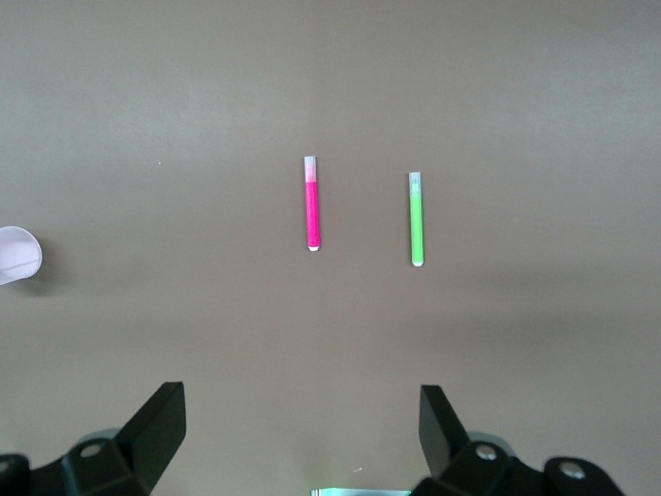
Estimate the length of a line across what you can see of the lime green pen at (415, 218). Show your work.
Actual size ≈ 13.4 cm
Edge pixels: (414, 171), (417, 265)
Size in pixels = sqrt((417 - 414)^2 + (265 - 171)^2) = 94 px
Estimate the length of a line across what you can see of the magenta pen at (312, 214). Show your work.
Actual size ≈ 13.3 cm
Edge pixels: (309, 156), (314, 250)
Size in pixels = sqrt((314 - 309)^2 + (250 - 156)^2) = 94 px
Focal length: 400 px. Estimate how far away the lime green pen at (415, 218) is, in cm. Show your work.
Depth = focal length * actual size / size in pixels = 400 * 13.4 / 94 = 57.0 cm
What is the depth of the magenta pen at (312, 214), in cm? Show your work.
Depth = focal length * actual size / size in pixels = 400 * 13.3 / 94 = 56.6 cm
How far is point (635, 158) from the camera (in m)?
0.539
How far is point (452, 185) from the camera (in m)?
0.559
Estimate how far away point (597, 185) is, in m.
0.548
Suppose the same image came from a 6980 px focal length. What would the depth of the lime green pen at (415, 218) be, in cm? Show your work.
Depth = focal length * actual size / size in pixels = 6980 * 13.4 / 94 = 995.0 cm
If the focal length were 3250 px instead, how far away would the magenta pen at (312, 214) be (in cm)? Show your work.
Depth = focal length * actual size / size in pixels = 3250 * 13.3 / 94 = 459.8 cm
